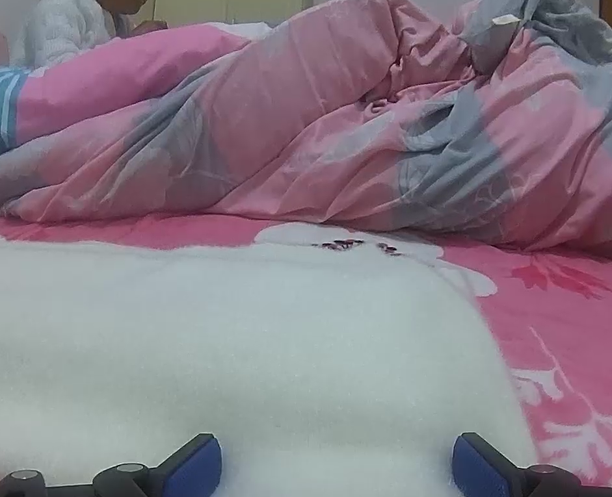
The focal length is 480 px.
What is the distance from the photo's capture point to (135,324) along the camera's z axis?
0.178m

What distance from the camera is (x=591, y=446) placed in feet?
0.509

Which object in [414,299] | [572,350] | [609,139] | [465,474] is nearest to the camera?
[465,474]

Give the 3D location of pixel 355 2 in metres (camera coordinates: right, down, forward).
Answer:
(0.063, -0.355, 0.633)

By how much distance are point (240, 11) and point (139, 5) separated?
1.091 metres

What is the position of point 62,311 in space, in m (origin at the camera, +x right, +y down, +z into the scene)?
(-0.102, 0.023, 0.184)

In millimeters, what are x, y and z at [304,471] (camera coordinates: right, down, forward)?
(-1, 58, 119)

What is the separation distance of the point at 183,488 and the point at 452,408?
0.267ft

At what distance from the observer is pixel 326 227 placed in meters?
0.544

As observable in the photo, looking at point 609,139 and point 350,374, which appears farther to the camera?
point 609,139

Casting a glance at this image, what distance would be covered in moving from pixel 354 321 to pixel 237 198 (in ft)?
1.422

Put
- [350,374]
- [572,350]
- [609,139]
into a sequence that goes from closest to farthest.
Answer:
1. [350,374]
2. [572,350]
3. [609,139]

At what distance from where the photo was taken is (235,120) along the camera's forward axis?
0.573m

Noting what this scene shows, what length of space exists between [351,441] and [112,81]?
2.158 feet

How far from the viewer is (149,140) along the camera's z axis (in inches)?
21.85

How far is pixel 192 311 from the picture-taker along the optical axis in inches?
7.42

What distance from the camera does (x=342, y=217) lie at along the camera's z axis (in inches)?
21.37

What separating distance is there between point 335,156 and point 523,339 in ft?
1.065

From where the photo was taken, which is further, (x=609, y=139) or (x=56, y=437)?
(x=609, y=139)

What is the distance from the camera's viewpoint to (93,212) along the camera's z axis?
0.550 meters

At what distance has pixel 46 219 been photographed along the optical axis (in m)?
0.554

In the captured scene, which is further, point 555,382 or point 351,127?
point 351,127

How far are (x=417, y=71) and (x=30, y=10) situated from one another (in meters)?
1.727
